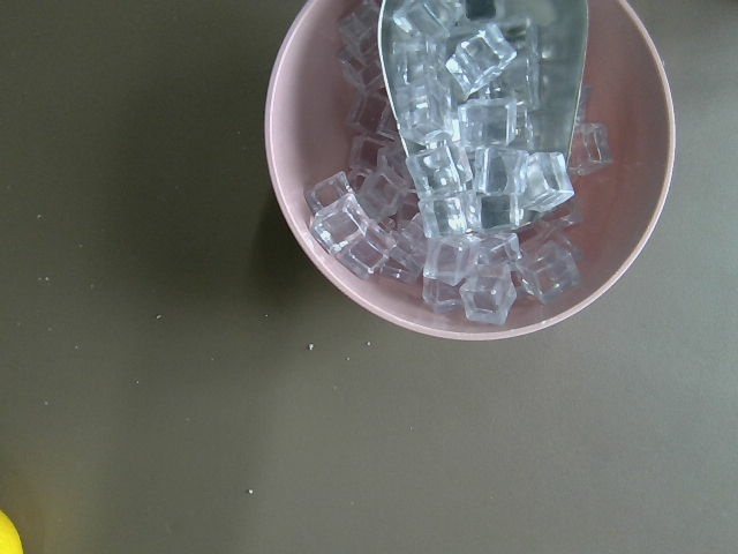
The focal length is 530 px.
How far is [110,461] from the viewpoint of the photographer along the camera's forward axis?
0.338m

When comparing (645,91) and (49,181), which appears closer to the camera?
(645,91)

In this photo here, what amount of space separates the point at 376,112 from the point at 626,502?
304 mm

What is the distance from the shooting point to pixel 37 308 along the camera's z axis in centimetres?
33.6

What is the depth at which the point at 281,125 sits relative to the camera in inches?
10.36

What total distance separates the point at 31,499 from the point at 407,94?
33.5cm

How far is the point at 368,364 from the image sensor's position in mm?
348

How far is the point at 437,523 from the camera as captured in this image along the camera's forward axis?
35.0 centimetres

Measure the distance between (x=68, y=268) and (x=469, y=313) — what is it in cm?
25.2

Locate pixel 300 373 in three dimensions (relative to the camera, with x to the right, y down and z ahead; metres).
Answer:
(-0.045, 0.064, 0.346)

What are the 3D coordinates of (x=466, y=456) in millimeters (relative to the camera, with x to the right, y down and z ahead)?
(63, 119, 351)

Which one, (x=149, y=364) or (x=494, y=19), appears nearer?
(x=494, y=19)

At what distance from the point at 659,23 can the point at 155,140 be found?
0.347 metres

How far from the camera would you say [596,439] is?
0.357 meters

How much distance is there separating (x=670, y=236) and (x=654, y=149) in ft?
0.373

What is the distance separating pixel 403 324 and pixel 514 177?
0.091m

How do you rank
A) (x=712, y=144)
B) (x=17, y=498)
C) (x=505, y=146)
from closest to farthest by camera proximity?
1. (x=505, y=146)
2. (x=17, y=498)
3. (x=712, y=144)

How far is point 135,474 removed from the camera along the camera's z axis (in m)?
0.339

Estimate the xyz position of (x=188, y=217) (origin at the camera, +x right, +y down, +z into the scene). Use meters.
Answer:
(-0.117, -0.037, 0.343)

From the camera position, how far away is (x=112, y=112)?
34.1cm

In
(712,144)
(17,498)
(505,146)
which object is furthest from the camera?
(712,144)

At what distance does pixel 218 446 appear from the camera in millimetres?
342
